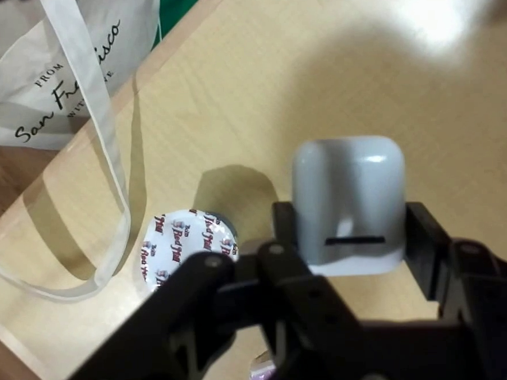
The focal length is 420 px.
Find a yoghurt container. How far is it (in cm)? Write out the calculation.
Position in the image: (179, 241)
Opposite edges: (139, 259), (230, 225)
Apparent span = √((230 − 139)² + (259 − 225)²) = 97 px
Real span ≈ 9.8 cm
Distance from the camera = focal length × real span / apparent span = 420 × 9.8 / 97 = 42.4 cm
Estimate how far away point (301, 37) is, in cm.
46.8
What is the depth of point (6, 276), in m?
0.523
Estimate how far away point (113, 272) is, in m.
0.512
